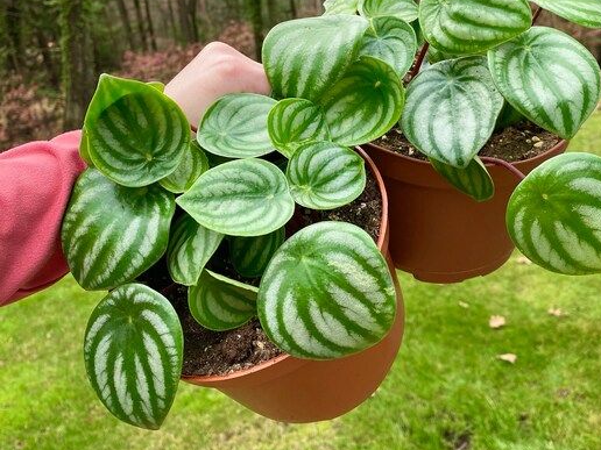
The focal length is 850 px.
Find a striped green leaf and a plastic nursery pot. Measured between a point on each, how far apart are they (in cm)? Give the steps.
Striped green leaf: pixel (134, 355), depth ≈ 45.7 cm
Plastic nursery pot: pixel (317, 378), depth ≈ 52.1 cm
Offset across the image ≈ 10.1 cm
Depth offset = 52.1 - 45.7 = 6.4 cm
Total distance = √(offset across the image² + depth offset²) = √(10.1² + 6.4²) = 12.0 cm
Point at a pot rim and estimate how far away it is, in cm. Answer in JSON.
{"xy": [285, 356], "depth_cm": 47.2}
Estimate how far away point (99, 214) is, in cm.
48.0
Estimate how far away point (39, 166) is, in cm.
51.9
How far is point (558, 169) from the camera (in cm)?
44.2
